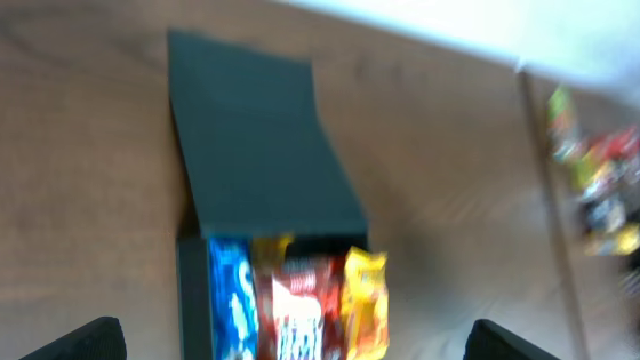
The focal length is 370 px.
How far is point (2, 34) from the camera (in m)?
0.33
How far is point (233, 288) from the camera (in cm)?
32.5
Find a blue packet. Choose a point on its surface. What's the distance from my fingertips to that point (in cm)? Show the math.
Where the fingertips would meet: pixel (288, 337), depth ~ 9.5 cm
Blue packet: pixel (232, 285), depth ~ 32.5 cm
Forward = object depth - fingertip depth = 32.5 - 9.5 = 23.0 cm
Right of the fingertips ~ -5.1 cm
Down from the fingertips ~ 3.5 cm
Total distance = sqrt(forward**2 + right**2 + down**2) = sqrt(23.0**2 + (-5.1)**2 + 3.5**2) = 23.8 cm
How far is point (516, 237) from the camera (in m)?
0.78
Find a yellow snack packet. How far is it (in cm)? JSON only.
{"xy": [364, 306], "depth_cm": 37.7}
